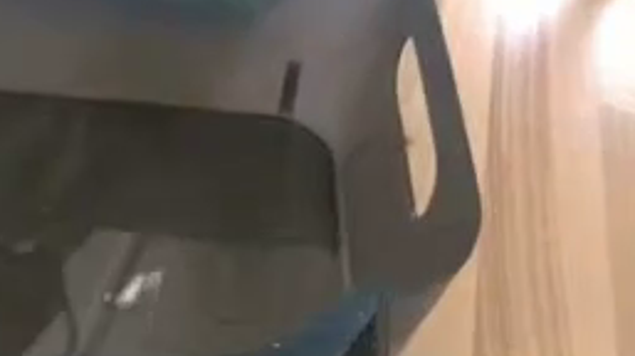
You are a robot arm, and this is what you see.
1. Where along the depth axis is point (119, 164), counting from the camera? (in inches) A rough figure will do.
10 in.
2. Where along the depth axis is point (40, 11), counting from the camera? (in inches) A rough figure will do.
10 in.
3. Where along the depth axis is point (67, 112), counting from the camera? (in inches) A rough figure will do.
10 in.
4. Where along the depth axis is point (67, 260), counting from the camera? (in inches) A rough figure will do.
9 in.
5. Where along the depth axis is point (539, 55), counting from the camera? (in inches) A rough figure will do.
13 in.
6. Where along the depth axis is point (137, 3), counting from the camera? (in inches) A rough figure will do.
9 in.
